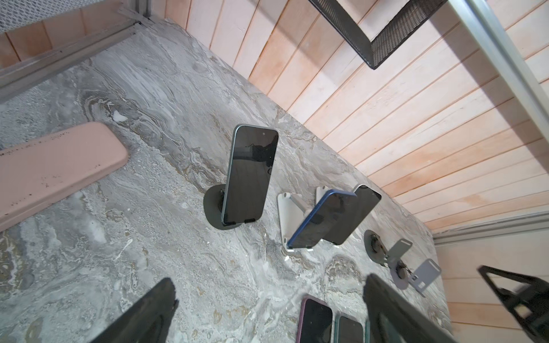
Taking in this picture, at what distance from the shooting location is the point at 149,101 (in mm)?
368

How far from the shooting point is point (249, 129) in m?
0.26

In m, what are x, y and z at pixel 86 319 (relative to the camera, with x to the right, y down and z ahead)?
(-0.212, 0.154, 0.222)

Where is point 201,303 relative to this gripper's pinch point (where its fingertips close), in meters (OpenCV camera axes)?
(-0.099, 0.123, 0.191)

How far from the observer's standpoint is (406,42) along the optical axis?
0.40 m

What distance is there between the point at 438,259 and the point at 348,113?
2.230 ft

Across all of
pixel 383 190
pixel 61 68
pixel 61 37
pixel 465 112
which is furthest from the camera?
pixel 383 190

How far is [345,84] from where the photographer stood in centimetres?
48.3

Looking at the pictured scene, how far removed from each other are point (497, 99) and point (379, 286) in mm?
596

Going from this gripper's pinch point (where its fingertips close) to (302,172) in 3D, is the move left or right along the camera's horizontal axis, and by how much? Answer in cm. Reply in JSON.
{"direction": "right", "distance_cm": 9.0}

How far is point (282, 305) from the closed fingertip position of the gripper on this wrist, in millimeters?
300

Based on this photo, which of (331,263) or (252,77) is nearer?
(331,263)

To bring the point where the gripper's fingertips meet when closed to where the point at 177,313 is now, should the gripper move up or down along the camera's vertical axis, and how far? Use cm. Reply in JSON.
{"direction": "down", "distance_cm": 12.6}

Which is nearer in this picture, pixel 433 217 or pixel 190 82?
pixel 190 82

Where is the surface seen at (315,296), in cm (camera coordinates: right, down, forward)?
(9.4, 22.5, 38.8)

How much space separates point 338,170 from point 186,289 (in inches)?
19.46

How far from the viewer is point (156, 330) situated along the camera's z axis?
7.9cm

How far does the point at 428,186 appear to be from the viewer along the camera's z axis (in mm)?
632

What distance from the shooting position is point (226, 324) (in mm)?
290

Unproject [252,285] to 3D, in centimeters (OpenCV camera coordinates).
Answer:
(-2.9, 17.4, 33.2)

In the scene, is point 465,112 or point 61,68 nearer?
point 61,68

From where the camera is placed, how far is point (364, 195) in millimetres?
396

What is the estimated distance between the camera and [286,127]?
549 mm

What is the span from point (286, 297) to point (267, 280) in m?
0.05

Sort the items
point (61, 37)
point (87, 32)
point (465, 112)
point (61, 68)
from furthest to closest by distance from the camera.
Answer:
point (465, 112) > point (87, 32) > point (61, 37) > point (61, 68)

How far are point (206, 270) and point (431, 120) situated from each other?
1.988 ft

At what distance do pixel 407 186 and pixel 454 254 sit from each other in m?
0.34
